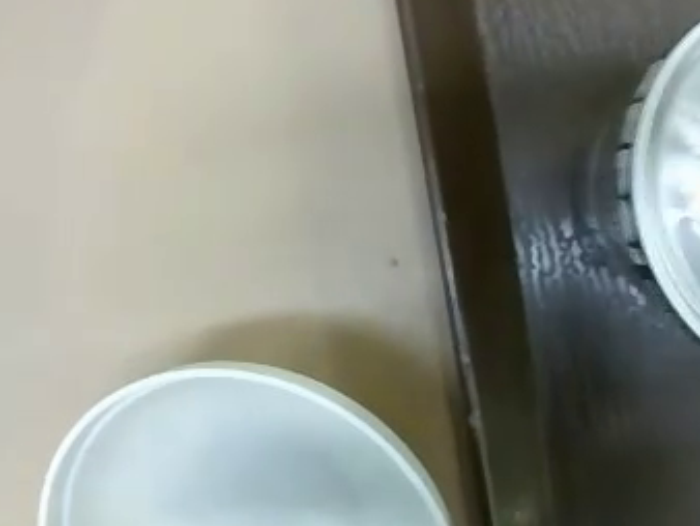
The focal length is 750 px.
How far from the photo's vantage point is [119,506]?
0.204 meters

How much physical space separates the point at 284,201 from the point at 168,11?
68mm

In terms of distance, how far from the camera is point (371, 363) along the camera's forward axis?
0.689 ft

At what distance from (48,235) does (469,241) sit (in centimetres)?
12.9

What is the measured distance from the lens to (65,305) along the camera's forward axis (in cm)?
22.6

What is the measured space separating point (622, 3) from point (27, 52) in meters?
0.178

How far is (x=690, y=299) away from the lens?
0.270 feet

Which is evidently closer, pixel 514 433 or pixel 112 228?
pixel 514 433

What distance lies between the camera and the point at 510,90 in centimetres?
19.4

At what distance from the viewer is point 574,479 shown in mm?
200

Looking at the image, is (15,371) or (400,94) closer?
(400,94)

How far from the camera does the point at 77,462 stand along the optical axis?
18.1 cm

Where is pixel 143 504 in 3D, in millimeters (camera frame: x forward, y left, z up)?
(216, 64, -71)

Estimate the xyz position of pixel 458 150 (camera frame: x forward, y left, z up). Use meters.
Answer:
(0.198, -0.028, 0.030)

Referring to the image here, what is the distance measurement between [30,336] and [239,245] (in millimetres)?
79

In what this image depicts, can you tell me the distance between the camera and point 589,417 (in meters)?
0.198

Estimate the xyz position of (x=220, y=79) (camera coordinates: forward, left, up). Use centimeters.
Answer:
(21.1, 3.8, 5.3)

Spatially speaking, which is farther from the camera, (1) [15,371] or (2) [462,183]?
(1) [15,371]

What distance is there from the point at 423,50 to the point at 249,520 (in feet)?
0.481

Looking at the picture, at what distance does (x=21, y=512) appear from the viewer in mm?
237

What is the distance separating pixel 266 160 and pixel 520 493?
11.8cm
